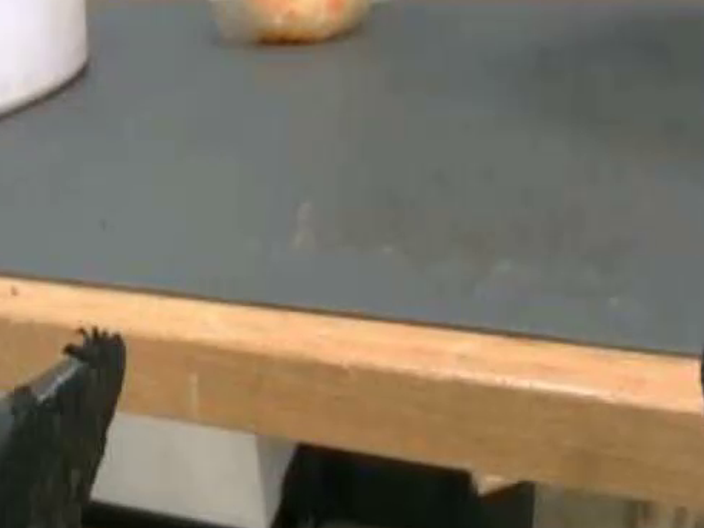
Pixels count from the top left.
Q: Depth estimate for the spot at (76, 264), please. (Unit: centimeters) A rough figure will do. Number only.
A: 25
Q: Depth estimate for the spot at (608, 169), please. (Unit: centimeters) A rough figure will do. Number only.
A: 28
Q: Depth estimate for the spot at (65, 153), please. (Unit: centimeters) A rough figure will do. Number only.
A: 34
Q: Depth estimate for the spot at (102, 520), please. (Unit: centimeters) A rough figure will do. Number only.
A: 128
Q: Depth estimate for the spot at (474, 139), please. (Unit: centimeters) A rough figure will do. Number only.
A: 32
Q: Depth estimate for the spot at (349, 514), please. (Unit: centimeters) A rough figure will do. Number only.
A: 124
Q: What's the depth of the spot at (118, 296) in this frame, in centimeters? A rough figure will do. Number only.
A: 23
